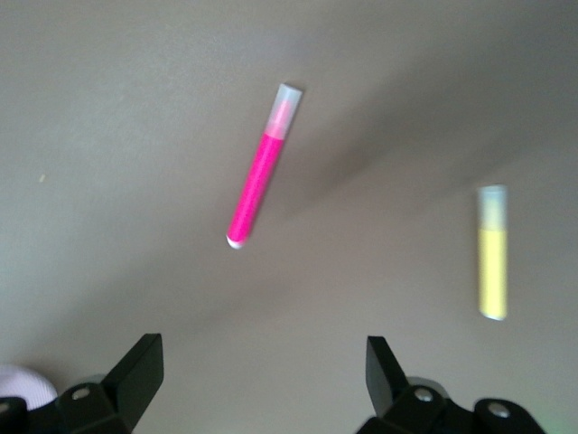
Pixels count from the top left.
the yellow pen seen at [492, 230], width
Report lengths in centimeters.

2.3cm

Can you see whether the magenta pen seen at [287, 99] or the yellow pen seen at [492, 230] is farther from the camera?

The yellow pen

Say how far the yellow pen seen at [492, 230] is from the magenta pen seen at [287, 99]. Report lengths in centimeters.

19.7cm

